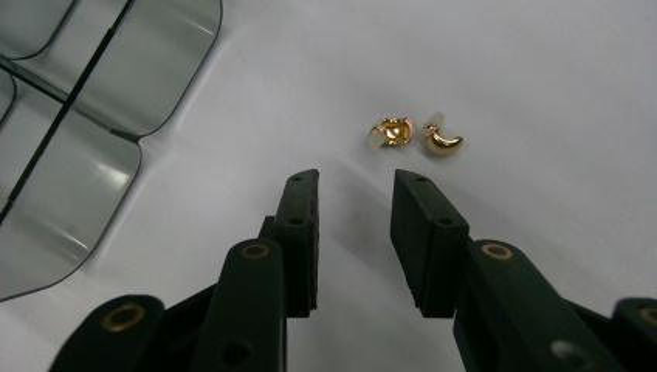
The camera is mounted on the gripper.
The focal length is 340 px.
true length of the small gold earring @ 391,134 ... 1.5 centimetres.
